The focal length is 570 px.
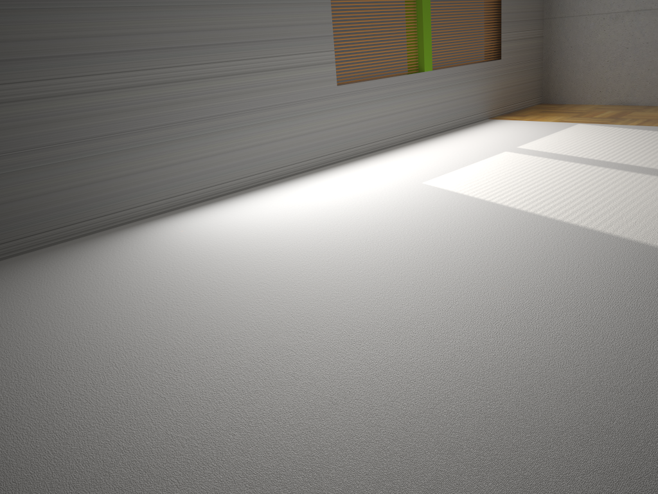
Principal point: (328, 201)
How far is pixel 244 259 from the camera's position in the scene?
2933 mm

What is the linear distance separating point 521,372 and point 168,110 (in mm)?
2880

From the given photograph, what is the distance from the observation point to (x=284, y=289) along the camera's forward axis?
253 centimetres

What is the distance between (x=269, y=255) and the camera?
9.71ft

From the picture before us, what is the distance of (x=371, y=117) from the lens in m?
5.27

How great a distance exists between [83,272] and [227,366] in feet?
4.48

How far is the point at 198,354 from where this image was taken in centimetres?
205

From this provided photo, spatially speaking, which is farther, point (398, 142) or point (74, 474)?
point (398, 142)

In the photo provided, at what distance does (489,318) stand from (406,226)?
1.15 metres

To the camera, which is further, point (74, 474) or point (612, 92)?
point (612, 92)

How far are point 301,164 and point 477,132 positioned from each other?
2202 mm

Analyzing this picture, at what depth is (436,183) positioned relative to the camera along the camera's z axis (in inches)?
161

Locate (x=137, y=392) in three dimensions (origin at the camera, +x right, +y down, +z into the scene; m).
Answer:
(-0.62, 0.62, 1.85)

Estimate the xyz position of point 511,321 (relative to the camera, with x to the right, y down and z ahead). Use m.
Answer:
(0.67, 0.44, 2.10)

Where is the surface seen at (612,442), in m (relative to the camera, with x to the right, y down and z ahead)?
(0.73, 0.62, 1.46)

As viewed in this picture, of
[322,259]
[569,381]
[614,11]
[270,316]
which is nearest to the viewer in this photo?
[569,381]

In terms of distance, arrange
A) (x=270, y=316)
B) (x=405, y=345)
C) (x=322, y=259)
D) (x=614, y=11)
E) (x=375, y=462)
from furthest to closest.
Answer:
(x=614, y=11) → (x=322, y=259) → (x=270, y=316) → (x=405, y=345) → (x=375, y=462)

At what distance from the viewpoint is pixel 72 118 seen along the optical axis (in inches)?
133

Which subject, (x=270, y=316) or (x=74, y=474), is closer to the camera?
(x=74, y=474)

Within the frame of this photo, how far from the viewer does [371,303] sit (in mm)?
2336

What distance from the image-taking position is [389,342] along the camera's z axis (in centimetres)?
203

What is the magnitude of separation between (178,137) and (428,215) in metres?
1.78

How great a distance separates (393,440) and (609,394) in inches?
25.8
